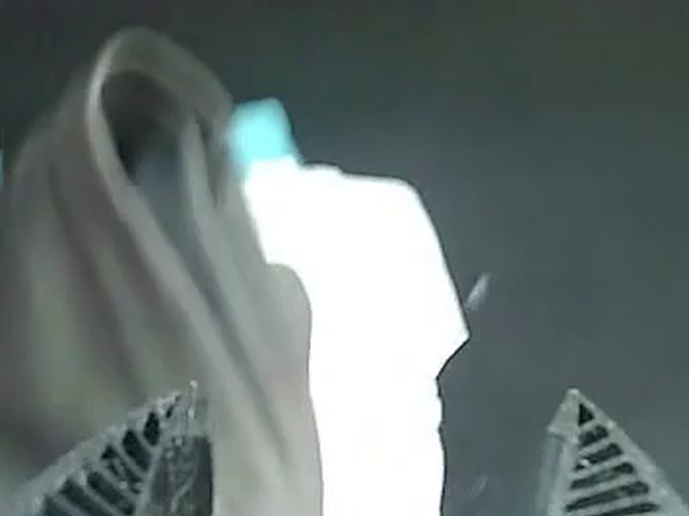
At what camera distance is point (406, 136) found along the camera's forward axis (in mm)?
310

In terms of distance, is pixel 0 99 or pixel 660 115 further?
pixel 660 115

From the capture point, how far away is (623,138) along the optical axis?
33.9 centimetres

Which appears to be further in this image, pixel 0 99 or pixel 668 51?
pixel 668 51

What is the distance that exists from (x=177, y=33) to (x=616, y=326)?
0.180m

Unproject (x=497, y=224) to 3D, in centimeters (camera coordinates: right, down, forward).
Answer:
(5.2, -1.2, 31.3)

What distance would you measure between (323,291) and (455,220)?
0.181 ft

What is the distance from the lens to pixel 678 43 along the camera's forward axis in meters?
0.359

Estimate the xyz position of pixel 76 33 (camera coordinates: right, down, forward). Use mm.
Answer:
(-87, -73, 281)

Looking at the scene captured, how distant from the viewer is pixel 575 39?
0.344 m

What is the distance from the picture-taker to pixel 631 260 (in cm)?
32.6

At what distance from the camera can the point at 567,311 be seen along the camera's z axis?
1.024 feet

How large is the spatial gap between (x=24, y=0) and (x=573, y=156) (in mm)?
198

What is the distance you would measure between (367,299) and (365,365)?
2.2 centimetres

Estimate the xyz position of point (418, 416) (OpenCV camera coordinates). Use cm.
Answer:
(2.3, 5.0, 28.5)

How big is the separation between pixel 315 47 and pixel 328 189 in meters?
0.052

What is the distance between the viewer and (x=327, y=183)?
0.971 feet

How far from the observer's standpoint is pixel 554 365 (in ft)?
1.001

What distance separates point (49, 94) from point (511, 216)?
6.34 inches

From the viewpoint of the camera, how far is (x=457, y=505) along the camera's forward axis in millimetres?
281
